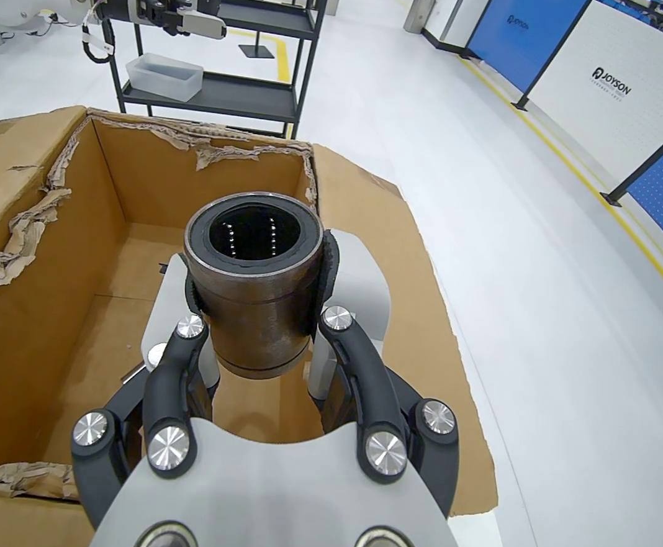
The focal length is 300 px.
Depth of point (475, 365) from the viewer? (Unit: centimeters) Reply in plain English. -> The z-distance from the camera to point (475, 365) is 123.5 cm.
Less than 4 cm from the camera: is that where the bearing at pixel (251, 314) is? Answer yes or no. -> no
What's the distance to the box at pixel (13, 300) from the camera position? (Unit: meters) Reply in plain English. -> The camera is separated from the box at pixel (13, 300) by 0.178 m.
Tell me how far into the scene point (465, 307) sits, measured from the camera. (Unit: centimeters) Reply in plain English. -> Point (465, 307) lies at roughly 139.6 cm from the camera.
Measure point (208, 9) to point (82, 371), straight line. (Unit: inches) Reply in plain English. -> Measured point to point, point (208, 9) and point (82, 371) are 18.8 in apart.
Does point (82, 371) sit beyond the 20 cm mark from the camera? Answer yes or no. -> yes
